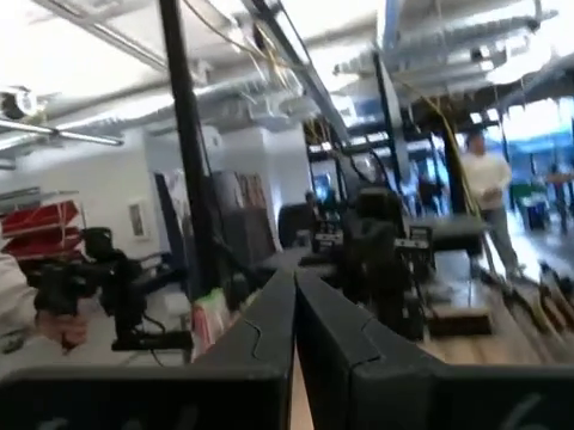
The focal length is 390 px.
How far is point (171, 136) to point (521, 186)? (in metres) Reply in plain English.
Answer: approx 4.09 m
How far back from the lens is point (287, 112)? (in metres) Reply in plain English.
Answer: That's 4.52 m.
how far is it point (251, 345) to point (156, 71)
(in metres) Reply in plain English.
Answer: 4.68 m or so.
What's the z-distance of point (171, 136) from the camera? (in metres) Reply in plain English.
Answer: About 4.72 m from the camera.
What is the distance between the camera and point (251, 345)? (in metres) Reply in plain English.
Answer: Approximately 0.06 m.
